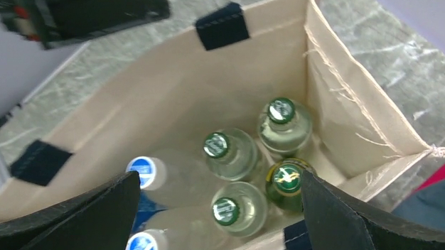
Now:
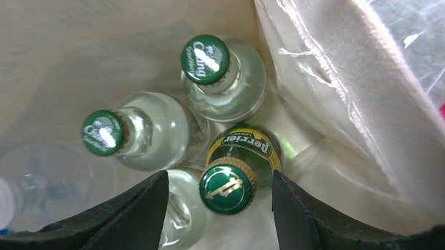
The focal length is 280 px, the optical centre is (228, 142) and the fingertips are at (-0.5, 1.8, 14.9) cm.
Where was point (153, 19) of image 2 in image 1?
[253, 84]
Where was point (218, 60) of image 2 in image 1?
[288, 111]
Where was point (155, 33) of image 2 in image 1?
[250, 92]
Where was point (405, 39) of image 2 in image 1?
[414, 114]
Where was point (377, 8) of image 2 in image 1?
[393, 90]
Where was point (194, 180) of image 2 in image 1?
[257, 188]
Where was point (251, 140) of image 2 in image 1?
[300, 163]
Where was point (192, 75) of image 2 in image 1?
[272, 117]
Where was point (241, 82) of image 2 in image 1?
[297, 127]
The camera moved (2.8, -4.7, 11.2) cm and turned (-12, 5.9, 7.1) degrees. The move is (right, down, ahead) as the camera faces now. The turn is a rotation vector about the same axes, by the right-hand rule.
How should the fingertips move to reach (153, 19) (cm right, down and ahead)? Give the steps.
Same point in image 1: (253, 84)
Lens distortion: small
Corrected for the turn = (253, 84) rotated by (12, -5.9, -7.1) degrees = (213, 18)
Disparity in x = 213 - 153 = 60 px
Pixels from centre = 213 - 228 = -15 px
Depth = (focal length * move right - pixels from centre * move ahead) / disparity = (280 * 2.8 - (-15) * 11.2) / 60 = (784 - (-168)) / 60 = 952 / 60 = 15.9 cm
Right of the camera = (x - centre x) * depth / focal length = (153 - 228) * 15.9 / 280 = -4.3 cm
Down from the camera = (y - centre y) * depth / focal length = (19 - 142) * 15.9 / 280 = -7.0 cm
Offset = (right, down, depth) - fingertips = (-4.3, -7.0, 15.9) - (-0.5, 1.8, 14.9) = (-3.8, -8.8, 1.0) cm
Between the fingers? no
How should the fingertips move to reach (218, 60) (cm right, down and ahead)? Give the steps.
Same point in image 1: (288, 111)
Lens distortion: small
Corrected for the turn = (288, 111) rotated by (12, -5.9, -7.1) degrees = (252, 45)
Disparity in x = 252 - 218 = 34 px
Pixels from centre = 252 - 228 = 24 px
Depth = (focal length * move right - pixels from centre * move ahead) / disparity = (280 * 2.8 - 24 * 11.2) / 34 = (784 - 268.8) / 34 = 515.2 / 34 = 15.2 cm
Right of the camera = (x - centre x) * depth / focal length = (218 - 228) * 15.2 / 280 = -0.5 cm
Down from the camera = (y - centre y) * depth / focal length = (60 - 142) * 15.2 / 280 = -4.5 cm
Offset = (right, down, depth) - fingertips = (-0.5, -4.5, 15.2) - (-0.5, 1.8, 14.9) = (0.0, -6.3, 0.3) cm
Between the fingers? no
